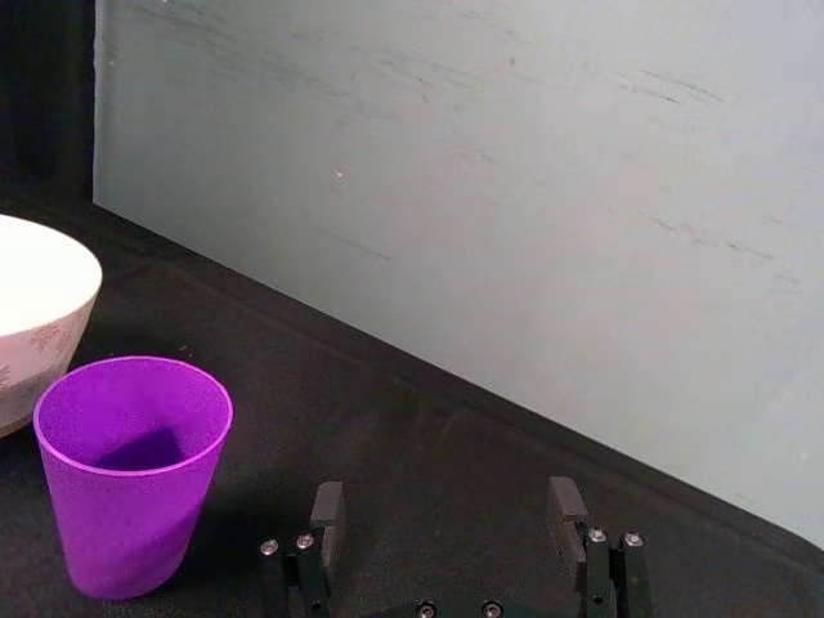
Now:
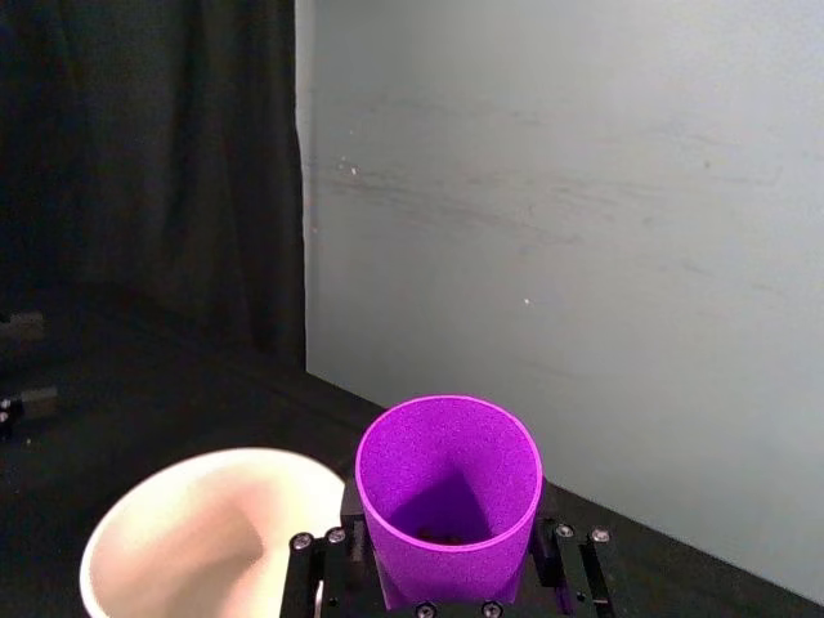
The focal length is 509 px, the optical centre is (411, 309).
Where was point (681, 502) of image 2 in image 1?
[451, 372]
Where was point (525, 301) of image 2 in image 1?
[338, 174]
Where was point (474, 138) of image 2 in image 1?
out of view
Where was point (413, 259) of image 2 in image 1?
[227, 114]
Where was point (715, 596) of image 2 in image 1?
[447, 398]
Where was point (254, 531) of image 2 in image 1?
out of view
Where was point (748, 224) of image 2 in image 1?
[535, 123]
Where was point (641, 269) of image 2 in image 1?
[445, 154]
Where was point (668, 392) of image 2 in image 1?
[453, 272]
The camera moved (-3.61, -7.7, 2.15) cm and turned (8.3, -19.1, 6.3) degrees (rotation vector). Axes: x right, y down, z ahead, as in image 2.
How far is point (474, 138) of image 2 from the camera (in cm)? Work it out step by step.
In image 1: out of view, so can't triangulate
Depth ≈ 70.4 cm
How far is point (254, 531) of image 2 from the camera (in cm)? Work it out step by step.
In image 1: out of view, so can't triangulate
Depth ≈ 32.8 cm
